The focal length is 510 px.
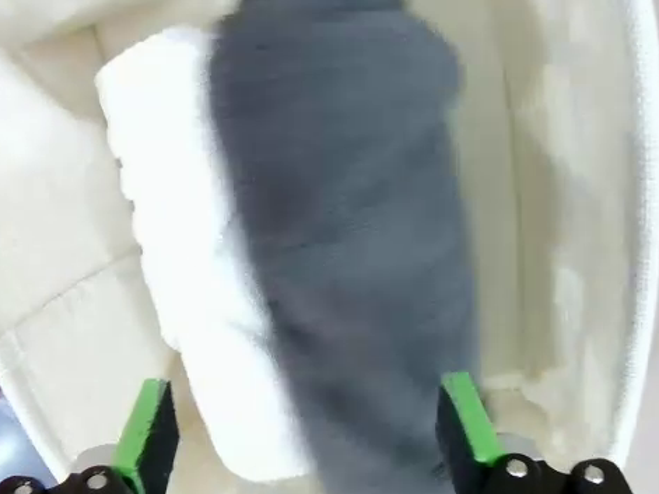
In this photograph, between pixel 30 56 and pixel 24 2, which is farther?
pixel 30 56

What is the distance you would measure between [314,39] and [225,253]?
0.09 metres

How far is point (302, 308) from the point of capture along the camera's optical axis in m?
0.20

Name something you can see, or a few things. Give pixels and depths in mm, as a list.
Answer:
- dark grey towel (343, 258): 192 mm
- white towel (172, 188): 194 mm

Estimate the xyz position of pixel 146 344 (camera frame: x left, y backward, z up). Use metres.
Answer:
(0.090, -0.236, -0.048)

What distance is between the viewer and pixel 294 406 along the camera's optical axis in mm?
220

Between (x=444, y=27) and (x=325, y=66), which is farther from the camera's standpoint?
(x=444, y=27)

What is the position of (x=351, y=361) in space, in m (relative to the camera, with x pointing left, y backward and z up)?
(-0.009, -0.204, -0.047)

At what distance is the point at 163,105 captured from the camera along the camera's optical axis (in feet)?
0.59

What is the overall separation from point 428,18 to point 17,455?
2125mm

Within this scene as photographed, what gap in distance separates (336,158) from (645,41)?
0.372 ft

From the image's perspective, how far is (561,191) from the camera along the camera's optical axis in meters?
0.20

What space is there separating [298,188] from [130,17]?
0.442 ft

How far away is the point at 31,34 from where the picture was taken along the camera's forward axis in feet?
0.57

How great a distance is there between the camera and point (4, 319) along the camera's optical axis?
0.16 m

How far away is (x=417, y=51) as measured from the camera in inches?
7.08

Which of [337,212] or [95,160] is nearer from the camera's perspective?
[337,212]

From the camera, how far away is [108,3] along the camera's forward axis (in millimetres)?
192
